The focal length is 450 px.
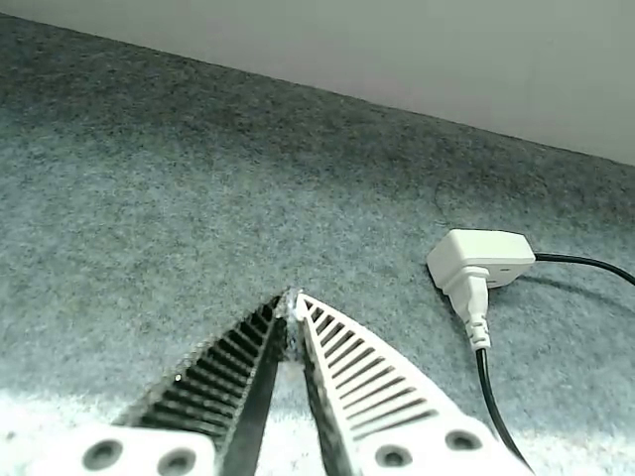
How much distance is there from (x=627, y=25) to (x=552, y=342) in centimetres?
22.0

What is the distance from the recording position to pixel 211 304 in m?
0.191

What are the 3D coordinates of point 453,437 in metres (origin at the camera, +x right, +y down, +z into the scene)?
(0.023, 0.033, 0.075)

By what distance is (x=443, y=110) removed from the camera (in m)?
0.340

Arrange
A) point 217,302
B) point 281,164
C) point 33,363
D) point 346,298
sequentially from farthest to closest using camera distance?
point 281,164 > point 346,298 > point 217,302 > point 33,363

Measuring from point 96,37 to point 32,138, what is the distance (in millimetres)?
103

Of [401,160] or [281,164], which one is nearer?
[281,164]

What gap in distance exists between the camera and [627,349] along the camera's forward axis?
0.243m

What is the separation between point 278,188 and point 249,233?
0.123ft

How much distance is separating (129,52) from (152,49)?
1.6 centimetres

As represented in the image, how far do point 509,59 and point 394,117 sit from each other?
0.282 ft

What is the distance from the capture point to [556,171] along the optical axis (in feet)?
1.110

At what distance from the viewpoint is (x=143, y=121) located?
9.81 inches

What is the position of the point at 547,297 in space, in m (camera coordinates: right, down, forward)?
(0.128, 0.033, 0.252)

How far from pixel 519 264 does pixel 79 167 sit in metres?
0.220

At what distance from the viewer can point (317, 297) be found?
0.209m

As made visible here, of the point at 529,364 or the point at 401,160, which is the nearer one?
the point at 529,364

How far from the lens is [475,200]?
0.290 m

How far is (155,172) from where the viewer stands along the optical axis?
0.229 metres

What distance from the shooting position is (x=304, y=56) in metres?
0.304

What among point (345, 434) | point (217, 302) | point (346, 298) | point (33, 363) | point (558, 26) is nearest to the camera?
point (345, 434)

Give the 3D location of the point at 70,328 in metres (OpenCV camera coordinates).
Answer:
(-0.092, 0.033, 0.169)

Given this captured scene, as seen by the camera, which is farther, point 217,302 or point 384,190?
point 384,190
